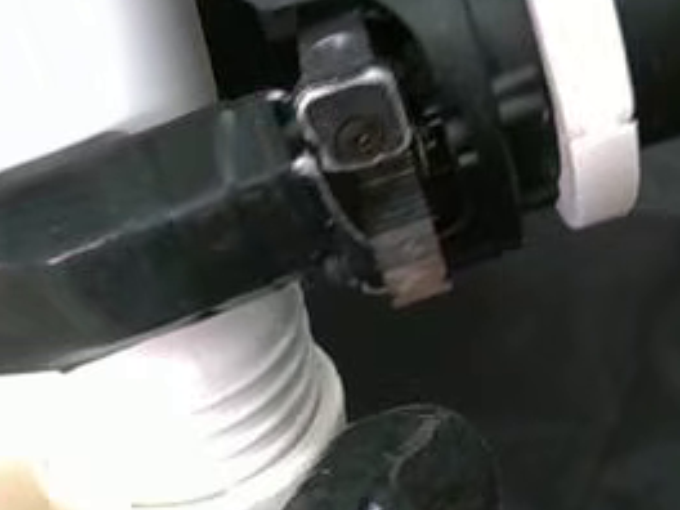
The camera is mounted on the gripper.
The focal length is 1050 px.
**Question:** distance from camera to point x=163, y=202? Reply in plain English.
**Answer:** I'd say 0.126m.

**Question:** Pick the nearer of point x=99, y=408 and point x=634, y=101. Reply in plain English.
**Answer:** point x=634, y=101

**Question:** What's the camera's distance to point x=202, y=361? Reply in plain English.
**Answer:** I'd estimate 0.153m.

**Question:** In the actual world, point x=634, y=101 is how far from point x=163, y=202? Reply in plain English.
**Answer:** approx 0.059m

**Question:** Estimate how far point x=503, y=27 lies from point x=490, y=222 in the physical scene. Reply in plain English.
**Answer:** It's about 0.024m.

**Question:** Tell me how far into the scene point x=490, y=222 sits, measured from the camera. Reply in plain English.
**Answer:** Approximately 0.136m.

